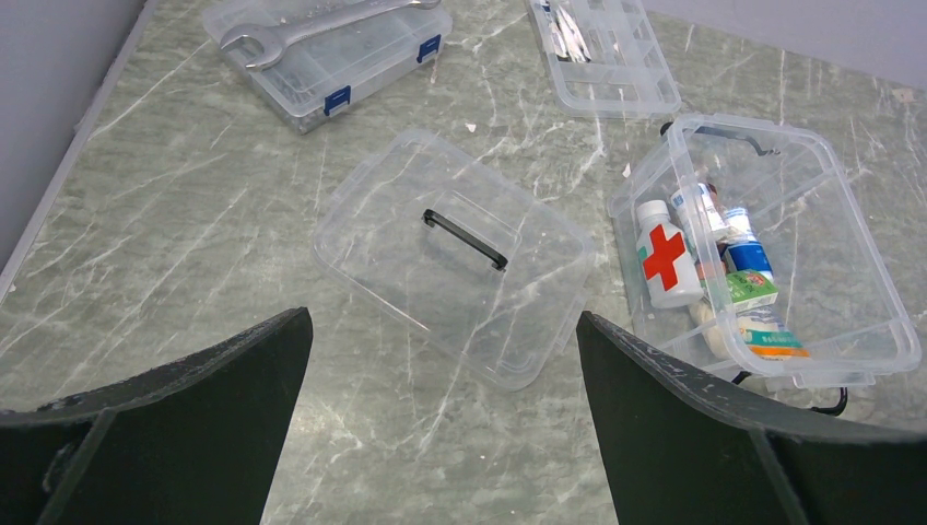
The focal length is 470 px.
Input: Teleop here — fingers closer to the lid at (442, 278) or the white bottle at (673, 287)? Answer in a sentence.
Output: Among the lid at (442, 278) and the white bottle at (673, 287), the end effector's fingertips are closer to the lid.
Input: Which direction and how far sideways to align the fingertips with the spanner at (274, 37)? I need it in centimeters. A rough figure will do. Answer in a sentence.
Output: The lateral offset of the spanner at (274, 37) from the gripper fingertips is 16 centimeters left.
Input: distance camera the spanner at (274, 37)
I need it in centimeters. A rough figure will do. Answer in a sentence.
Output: The distance between the lens and the spanner at (274, 37) is 41 centimeters.
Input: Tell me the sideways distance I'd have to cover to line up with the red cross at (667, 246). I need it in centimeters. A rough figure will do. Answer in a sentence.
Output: The side offset from the fingertips to the red cross at (667, 246) works out to 18 centimeters right.
